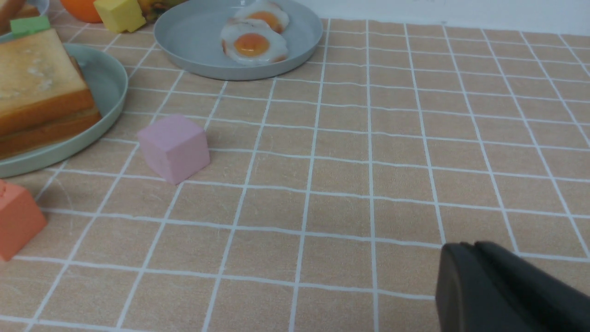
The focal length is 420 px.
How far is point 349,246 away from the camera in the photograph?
0.295m

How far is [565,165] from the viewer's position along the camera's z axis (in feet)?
1.219

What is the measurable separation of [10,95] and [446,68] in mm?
435

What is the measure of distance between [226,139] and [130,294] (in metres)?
0.160

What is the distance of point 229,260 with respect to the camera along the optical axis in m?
0.282

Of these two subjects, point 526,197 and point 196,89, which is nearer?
point 526,197

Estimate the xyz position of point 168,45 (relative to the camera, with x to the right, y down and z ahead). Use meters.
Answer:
(-0.150, -0.145, 0.485)

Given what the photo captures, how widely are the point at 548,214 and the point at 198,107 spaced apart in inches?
12.52

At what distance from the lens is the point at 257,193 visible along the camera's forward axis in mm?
328

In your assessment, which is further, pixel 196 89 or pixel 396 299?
pixel 196 89

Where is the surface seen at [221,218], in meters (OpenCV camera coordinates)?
(-0.056, 0.036, 0.307)

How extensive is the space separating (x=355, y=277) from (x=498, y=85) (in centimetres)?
31.2

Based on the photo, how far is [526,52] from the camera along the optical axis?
0.526 meters

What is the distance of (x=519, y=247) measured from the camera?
302mm

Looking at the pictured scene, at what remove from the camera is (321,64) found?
1.579ft

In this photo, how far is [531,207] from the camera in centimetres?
33.2

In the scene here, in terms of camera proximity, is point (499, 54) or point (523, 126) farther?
point (499, 54)

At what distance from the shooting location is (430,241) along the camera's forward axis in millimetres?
302

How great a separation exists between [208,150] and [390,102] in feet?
0.653

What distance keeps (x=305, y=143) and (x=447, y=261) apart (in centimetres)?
27.2

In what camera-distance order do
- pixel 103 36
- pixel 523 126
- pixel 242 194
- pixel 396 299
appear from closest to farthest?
pixel 396 299 < pixel 242 194 < pixel 523 126 < pixel 103 36

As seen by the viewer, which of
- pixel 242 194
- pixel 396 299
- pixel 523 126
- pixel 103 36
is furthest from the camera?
pixel 103 36

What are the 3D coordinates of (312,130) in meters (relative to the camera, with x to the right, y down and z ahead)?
(0.014, -0.037, 0.390)
